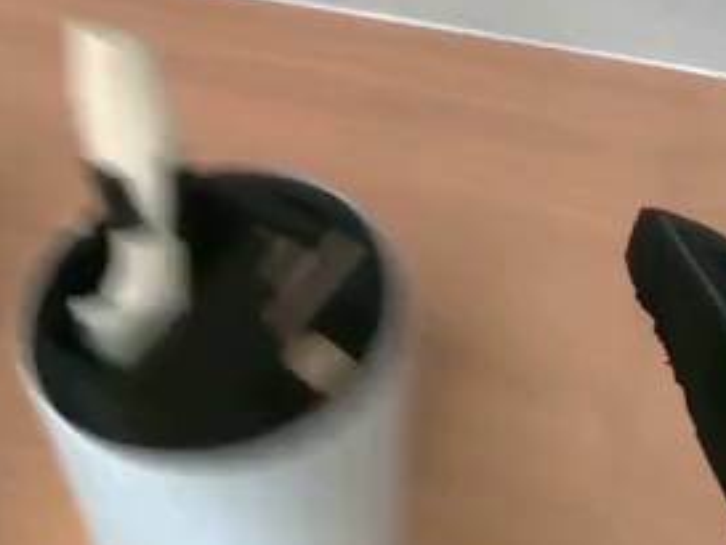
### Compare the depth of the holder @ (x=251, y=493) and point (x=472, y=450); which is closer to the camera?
The holder @ (x=251, y=493)

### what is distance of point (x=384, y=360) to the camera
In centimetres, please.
33.0 cm

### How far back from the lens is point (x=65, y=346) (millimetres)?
327 mm

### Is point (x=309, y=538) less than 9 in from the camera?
No

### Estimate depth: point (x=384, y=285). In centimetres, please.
34.7 cm

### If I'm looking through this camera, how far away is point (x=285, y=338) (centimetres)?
33.0 cm

